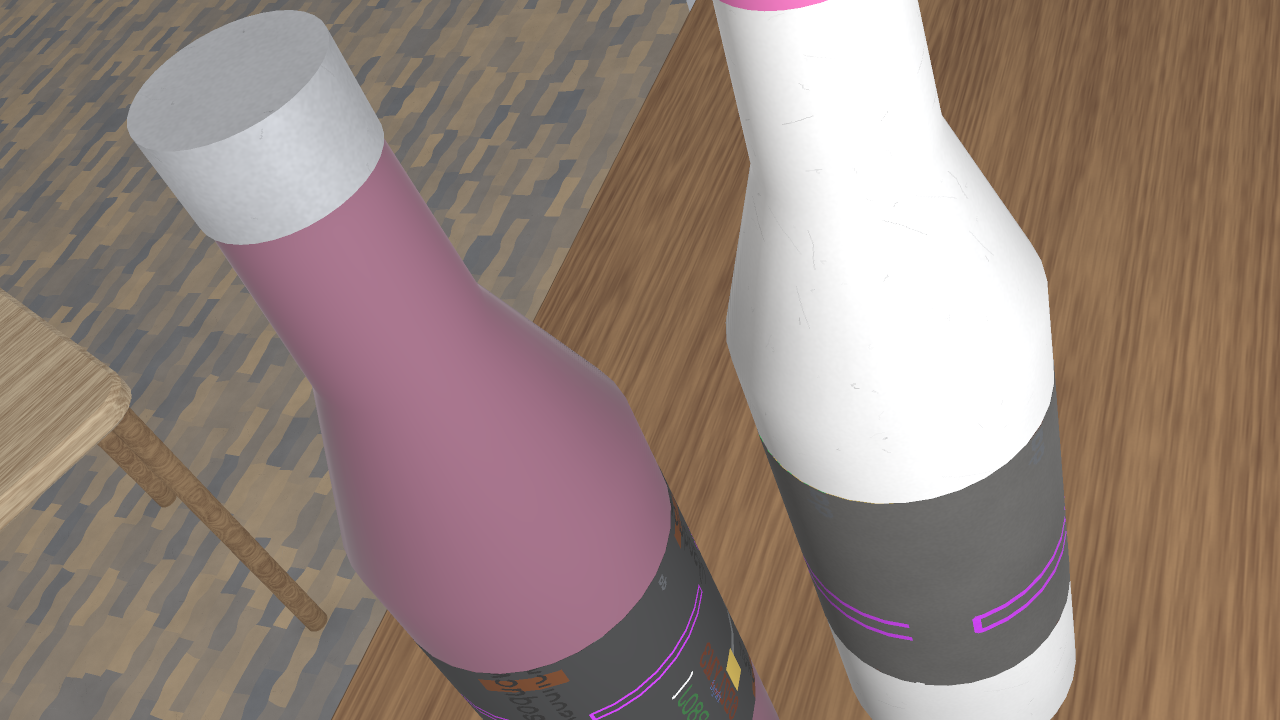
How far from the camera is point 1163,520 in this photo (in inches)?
13.29

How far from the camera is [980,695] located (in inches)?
11.31

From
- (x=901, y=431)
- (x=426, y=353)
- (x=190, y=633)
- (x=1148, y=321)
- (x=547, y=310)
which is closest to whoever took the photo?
(x=426, y=353)

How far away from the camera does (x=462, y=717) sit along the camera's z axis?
362 millimetres

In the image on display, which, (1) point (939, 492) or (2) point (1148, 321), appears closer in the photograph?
(1) point (939, 492)

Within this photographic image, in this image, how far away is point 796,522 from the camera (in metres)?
0.263

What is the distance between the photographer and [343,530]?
0.734 feet

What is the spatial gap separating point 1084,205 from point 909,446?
239mm

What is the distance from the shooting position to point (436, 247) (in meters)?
0.189

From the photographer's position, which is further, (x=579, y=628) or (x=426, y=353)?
(x=579, y=628)

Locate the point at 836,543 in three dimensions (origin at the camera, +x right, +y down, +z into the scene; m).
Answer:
(0.040, 0.037, 0.251)

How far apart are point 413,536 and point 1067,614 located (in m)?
0.166

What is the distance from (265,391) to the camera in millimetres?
1882

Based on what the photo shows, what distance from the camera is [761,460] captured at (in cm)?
39.1

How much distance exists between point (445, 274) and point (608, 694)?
97 mm

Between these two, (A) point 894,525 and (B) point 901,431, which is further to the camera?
(A) point 894,525

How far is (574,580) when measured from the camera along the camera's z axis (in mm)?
217

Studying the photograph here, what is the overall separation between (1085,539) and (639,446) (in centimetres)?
17.0

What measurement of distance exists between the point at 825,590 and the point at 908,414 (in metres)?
0.079

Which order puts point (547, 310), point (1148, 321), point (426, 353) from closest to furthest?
point (426, 353)
point (1148, 321)
point (547, 310)

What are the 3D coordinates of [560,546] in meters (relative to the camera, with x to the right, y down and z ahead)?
(-0.014, 0.032, 0.212)

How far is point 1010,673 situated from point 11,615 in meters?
1.761

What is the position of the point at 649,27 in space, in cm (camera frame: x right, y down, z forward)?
(1.7, -59.9, 222.6)
